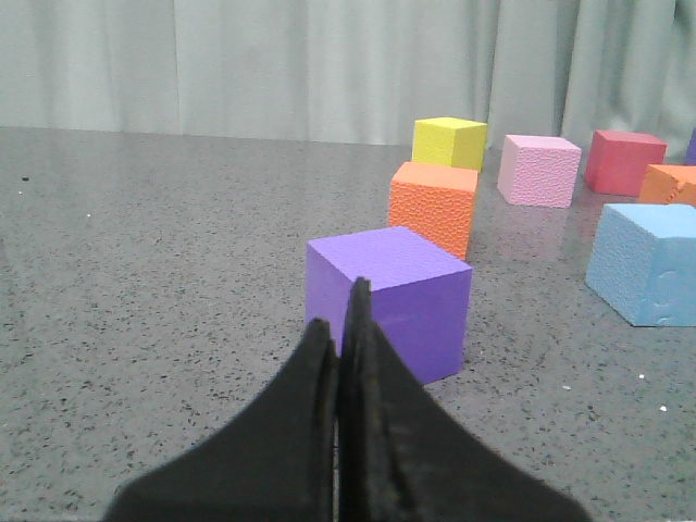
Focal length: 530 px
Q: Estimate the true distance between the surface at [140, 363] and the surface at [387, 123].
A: The distance is about 22.5 inches.
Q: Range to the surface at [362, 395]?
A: The surface at [362, 395] sits about 3.4 inches away.
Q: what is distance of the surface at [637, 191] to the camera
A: The camera is 23.0 inches from the surface at [637, 191].
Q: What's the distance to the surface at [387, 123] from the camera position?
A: Maybe 30.2 inches.
